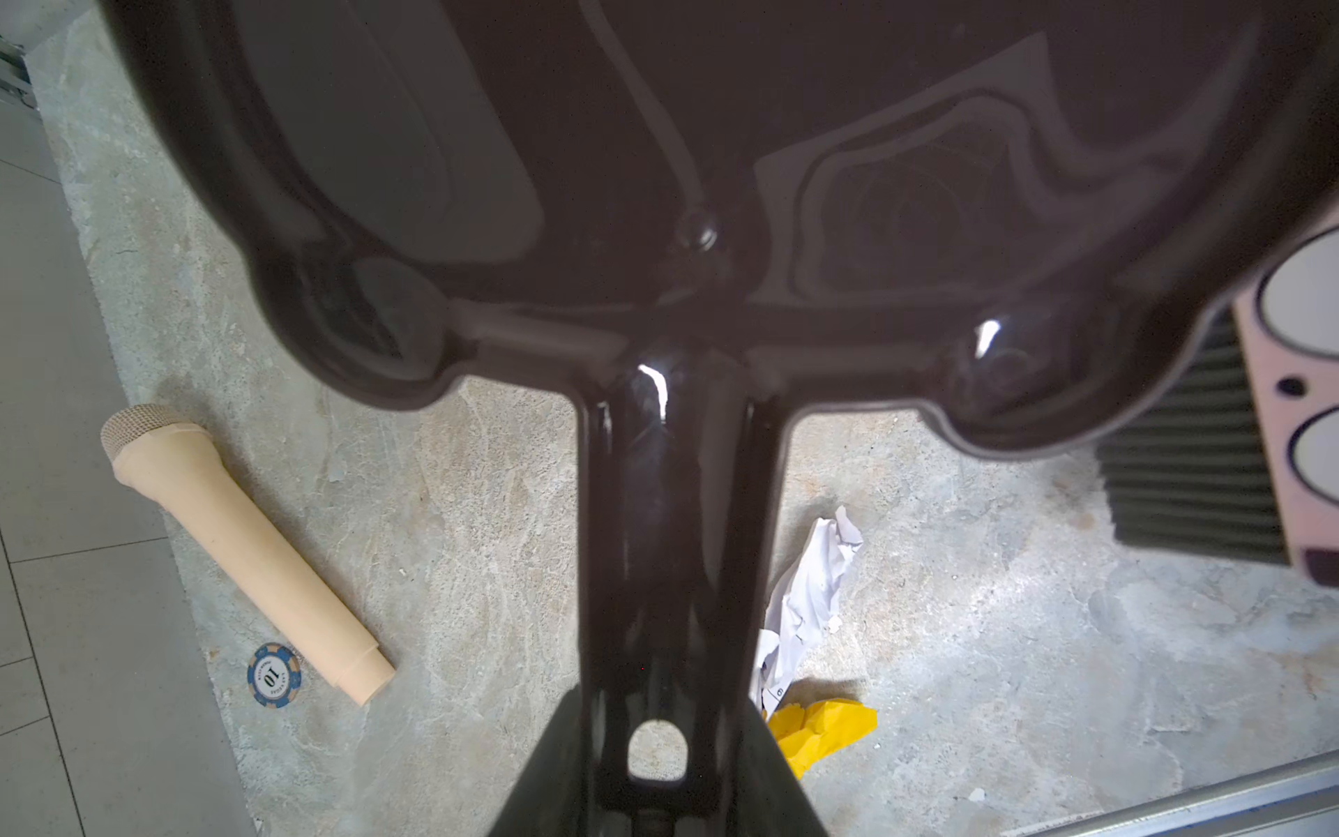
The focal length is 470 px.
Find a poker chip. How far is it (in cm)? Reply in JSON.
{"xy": [276, 669], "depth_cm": 31.9}
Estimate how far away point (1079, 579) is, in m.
0.247
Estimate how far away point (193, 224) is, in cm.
33.9
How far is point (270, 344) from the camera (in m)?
0.326
